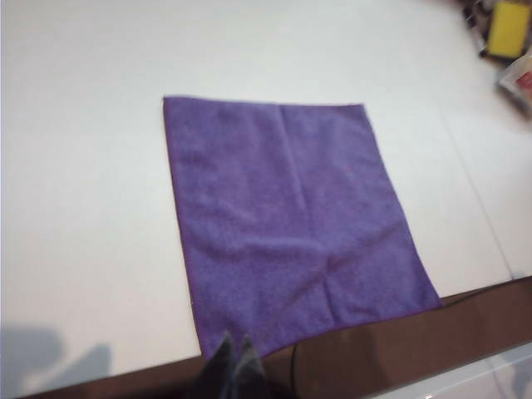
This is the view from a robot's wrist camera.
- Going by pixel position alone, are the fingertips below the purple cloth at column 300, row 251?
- Yes.
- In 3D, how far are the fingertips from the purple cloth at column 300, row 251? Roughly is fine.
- 12 inches from the fingertips.
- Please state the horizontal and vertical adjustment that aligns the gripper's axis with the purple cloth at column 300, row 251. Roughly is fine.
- Go 1 inch right and 6 inches down.
